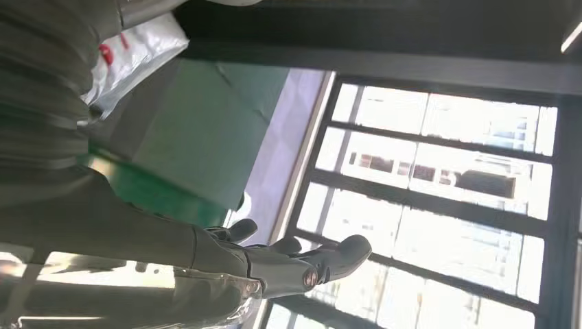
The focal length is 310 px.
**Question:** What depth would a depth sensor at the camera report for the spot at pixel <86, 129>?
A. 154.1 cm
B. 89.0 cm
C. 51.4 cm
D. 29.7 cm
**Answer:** D.

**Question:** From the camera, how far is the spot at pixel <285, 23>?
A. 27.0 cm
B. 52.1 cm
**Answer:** A.

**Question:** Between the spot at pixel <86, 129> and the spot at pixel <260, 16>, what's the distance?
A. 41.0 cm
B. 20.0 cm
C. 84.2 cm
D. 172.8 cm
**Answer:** B.

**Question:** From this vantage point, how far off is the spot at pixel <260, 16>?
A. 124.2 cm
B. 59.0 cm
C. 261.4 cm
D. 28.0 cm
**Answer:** D.

